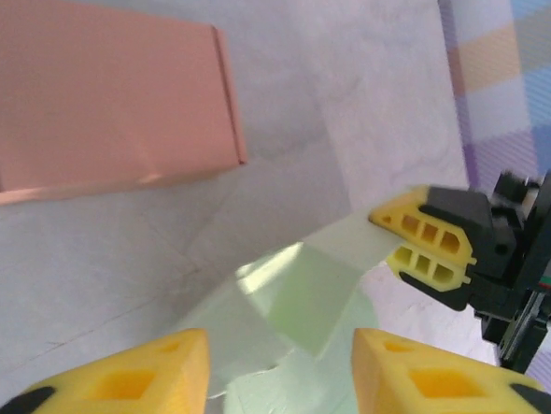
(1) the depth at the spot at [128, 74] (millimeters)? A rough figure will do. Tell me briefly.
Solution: Looks like 217 mm.
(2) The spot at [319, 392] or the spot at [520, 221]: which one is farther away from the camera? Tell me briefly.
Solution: Looks like the spot at [319, 392].
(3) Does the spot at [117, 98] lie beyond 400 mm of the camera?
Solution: no
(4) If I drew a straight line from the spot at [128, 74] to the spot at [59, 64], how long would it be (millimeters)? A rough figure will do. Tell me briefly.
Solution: They're about 36 mm apart.
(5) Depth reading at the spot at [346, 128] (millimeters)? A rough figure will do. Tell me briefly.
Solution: It's 404 mm away.
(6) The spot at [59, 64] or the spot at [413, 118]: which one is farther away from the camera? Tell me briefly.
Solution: The spot at [413, 118], it's more distant.
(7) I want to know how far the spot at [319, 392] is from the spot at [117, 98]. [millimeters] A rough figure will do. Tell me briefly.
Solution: Roughly 294 mm in a straight line.
